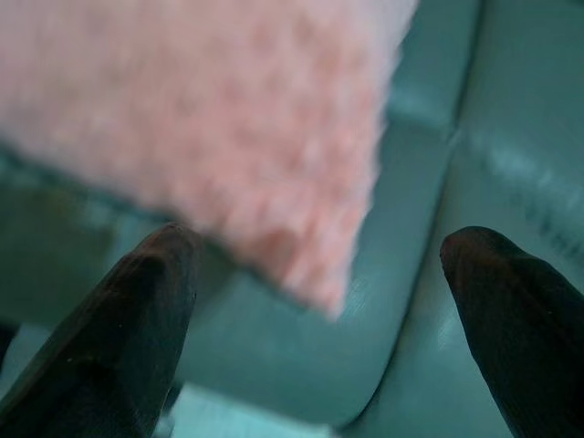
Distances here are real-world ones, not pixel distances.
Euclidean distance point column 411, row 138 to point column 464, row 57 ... 114 millimeters.
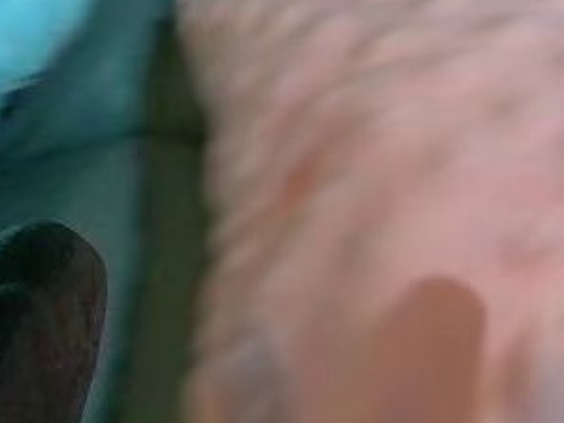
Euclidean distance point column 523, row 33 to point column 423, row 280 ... 79 millimeters.
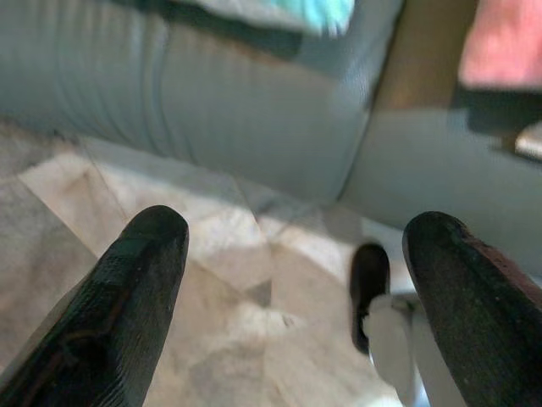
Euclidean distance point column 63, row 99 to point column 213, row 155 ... 130 millimeters.
